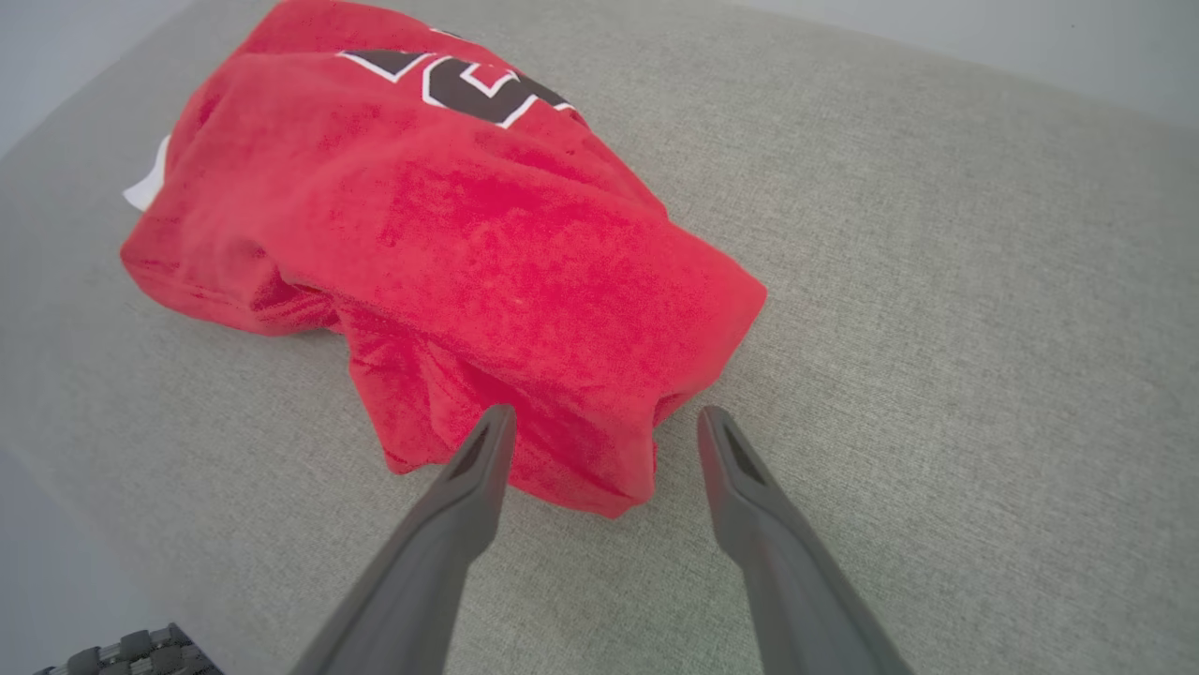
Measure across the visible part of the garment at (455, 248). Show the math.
True size: about 13.3 cm
Edges: (357, 385), (563, 98)
Apparent size = sqrt((563 - 357)^2 + (385 - 98)^2) = 353 px
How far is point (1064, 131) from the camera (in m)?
0.240
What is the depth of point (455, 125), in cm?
15.0
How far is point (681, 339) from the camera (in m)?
0.132
